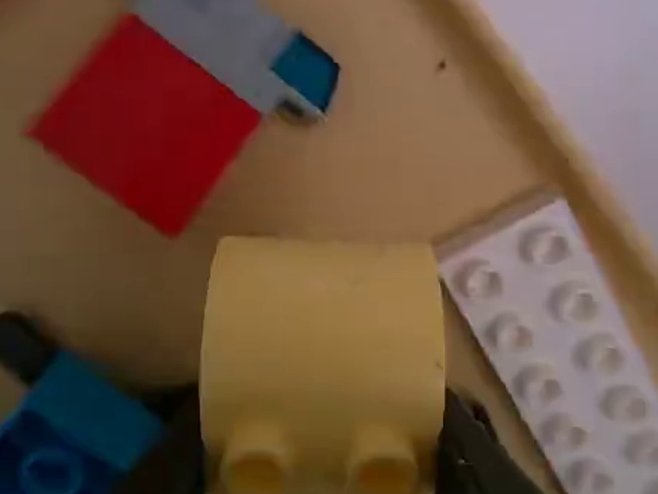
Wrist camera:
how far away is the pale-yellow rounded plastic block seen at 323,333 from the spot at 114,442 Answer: 7.1 centimetres.
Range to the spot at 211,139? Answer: 10.3 centimetres.
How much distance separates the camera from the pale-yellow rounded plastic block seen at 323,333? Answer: 8.0 centimetres.
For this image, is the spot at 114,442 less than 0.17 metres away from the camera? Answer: Yes.
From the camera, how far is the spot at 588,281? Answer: 13.2 centimetres.
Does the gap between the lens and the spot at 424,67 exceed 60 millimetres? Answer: Yes.
